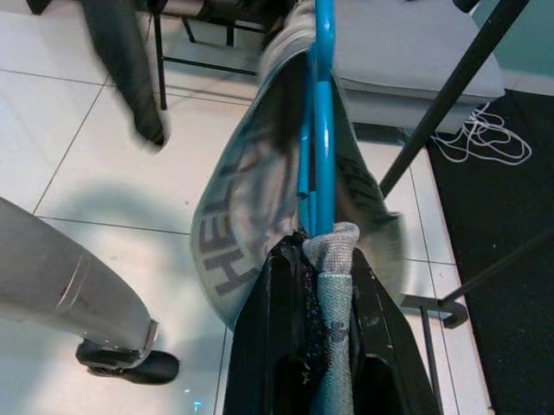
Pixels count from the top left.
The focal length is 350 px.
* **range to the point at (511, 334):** 883 millimeters
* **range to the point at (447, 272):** 964 millimeters
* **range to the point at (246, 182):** 140 millimeters
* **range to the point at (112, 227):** 911 millimeters
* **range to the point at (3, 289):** 270 millimeters
